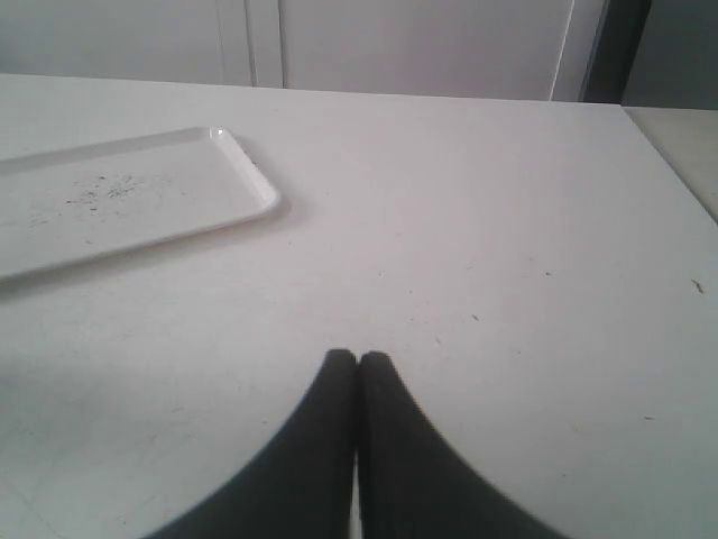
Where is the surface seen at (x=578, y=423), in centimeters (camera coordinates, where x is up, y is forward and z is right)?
(-9.7, 30.4, 12.1)

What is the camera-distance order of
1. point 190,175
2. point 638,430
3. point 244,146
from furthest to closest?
point 244,146
point 190,175
point 638,430

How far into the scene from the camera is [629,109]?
68.6 centimetres

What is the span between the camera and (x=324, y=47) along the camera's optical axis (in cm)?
110.0

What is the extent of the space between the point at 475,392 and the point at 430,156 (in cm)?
30.3

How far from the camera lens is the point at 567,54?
3.451 feet

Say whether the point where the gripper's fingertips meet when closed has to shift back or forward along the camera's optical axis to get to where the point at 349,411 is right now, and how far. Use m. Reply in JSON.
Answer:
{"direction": "back", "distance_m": 0.029}

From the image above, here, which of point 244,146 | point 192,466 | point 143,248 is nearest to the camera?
point 192,466

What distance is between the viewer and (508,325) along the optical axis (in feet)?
1.202

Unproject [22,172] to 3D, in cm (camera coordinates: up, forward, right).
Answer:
(6.9, 52.1, -31.2)

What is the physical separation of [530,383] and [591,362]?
0.046 m

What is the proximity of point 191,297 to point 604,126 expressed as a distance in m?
0.499

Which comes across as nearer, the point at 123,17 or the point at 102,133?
the point at 102,133

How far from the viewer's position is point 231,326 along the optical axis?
0.361 m

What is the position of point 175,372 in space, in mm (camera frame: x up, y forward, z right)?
(-75, 329, -107)

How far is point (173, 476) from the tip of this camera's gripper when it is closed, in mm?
197

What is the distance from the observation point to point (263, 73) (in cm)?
114.6

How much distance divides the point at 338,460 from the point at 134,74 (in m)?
1.246

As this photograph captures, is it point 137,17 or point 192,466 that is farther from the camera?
point 137,17

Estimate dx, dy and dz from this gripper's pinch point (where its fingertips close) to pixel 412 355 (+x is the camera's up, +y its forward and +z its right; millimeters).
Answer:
(-36, 223, 35)

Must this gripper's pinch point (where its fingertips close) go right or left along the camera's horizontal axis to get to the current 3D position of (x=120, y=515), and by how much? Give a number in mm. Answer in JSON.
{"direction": "left", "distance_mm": 109}

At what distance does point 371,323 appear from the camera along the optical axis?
14.34 inches

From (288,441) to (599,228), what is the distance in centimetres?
43.8

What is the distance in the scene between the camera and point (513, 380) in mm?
328

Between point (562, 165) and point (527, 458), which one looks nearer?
point (527, 458)

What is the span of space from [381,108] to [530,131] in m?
0.175

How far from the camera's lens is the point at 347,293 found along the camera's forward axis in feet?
1.276
